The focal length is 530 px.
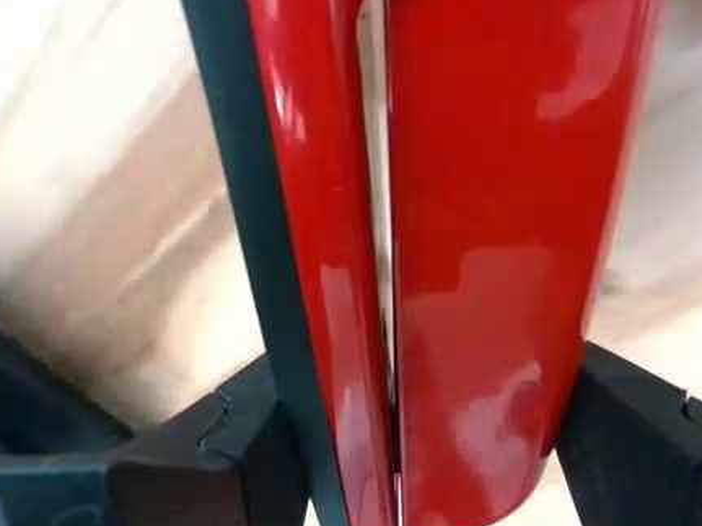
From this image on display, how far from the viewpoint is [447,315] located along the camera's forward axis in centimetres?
6.7

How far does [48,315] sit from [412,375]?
16.1 cm

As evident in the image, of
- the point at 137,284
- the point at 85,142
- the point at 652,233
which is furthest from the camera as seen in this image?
the point at 137,284

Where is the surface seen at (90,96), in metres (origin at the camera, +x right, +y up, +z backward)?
(-0.066, 0.042, -0.138)

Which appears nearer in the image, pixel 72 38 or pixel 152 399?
pixel 72 38

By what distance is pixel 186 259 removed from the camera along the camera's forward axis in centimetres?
15.9

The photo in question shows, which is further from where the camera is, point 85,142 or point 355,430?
point 85,142

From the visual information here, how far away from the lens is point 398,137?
5.6 centimetres

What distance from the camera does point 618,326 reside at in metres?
0.14

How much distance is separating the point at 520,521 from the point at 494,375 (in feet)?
0.49

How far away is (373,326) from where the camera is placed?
2.56 inches

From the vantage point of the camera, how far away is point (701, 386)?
141 mm

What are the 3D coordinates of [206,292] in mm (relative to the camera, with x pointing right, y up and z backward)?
(-44, -9, -164)

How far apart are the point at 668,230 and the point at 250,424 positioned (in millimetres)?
107

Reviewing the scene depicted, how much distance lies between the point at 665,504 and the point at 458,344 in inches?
1.27

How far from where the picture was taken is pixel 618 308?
134 millimetres

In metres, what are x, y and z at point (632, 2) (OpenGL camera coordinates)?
(0.027, 0.025, -0.049)

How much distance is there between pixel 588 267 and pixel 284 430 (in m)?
0.05

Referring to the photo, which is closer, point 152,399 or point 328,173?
point 328,173

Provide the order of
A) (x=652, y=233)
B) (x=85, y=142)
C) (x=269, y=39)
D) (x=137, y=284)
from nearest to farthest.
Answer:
(x=269, y=39)
(x=652, y=233)
(x=85, y=142)
(x=137, y=284)

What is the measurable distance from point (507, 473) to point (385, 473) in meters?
0.02

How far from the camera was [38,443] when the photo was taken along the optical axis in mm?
193

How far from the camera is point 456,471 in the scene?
0.08 meters
